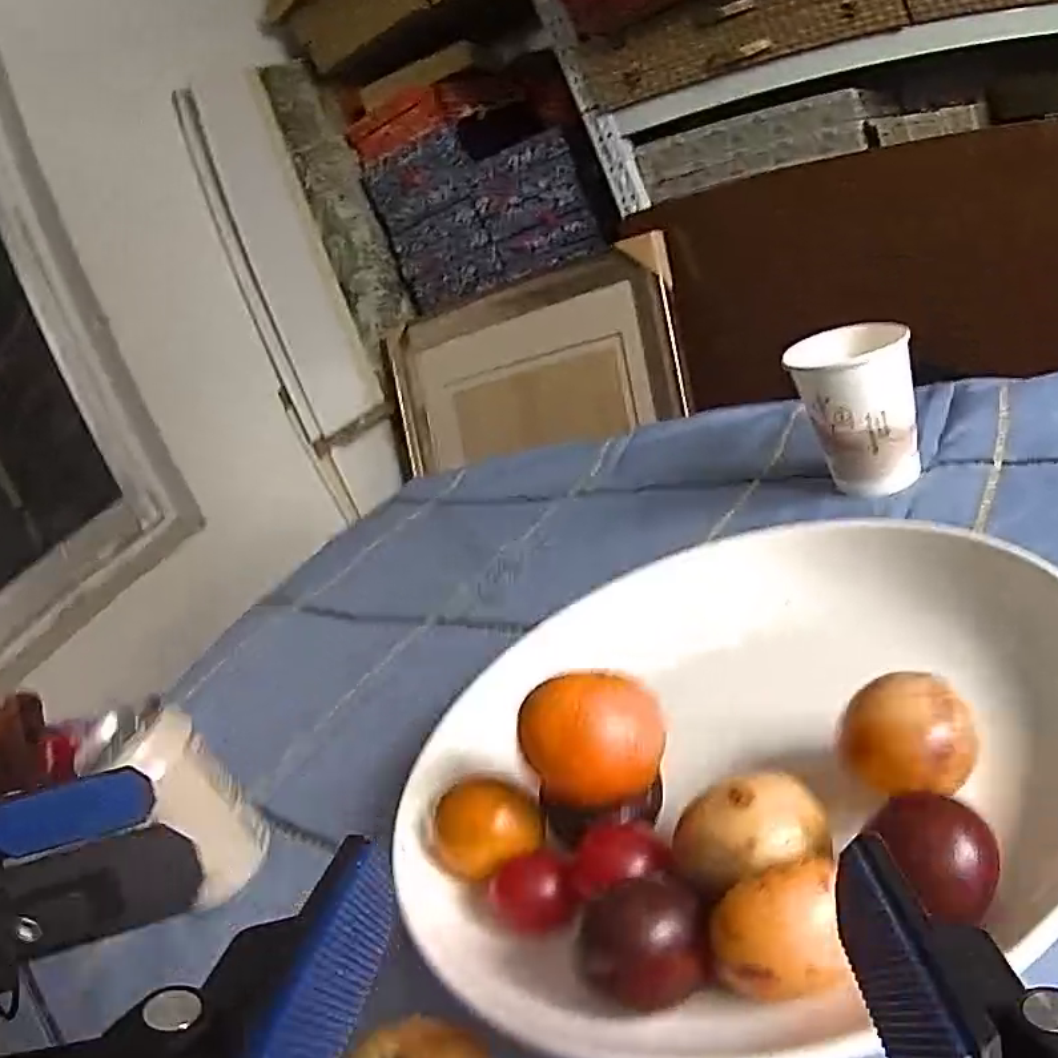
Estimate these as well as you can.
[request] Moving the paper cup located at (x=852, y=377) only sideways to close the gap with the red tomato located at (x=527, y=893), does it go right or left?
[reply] left
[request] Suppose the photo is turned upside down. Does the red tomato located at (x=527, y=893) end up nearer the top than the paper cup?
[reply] yes
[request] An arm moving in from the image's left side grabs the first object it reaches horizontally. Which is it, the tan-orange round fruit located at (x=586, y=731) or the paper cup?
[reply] the tan-orange round fruit
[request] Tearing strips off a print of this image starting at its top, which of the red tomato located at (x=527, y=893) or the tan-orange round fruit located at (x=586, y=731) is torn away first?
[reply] the tan-orange round fruit
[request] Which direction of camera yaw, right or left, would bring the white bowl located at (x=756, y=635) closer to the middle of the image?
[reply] right
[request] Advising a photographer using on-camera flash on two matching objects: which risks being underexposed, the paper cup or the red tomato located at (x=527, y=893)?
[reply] the paper cup
